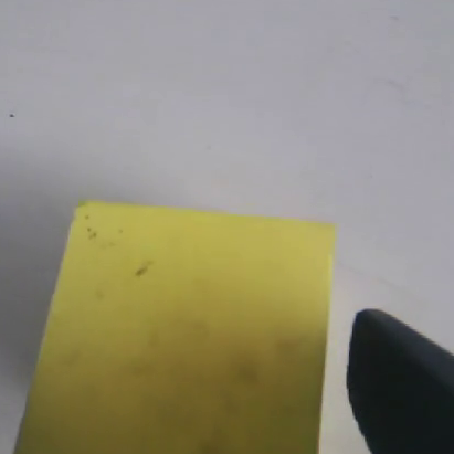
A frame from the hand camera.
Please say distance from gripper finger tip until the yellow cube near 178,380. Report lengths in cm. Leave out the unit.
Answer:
1.1
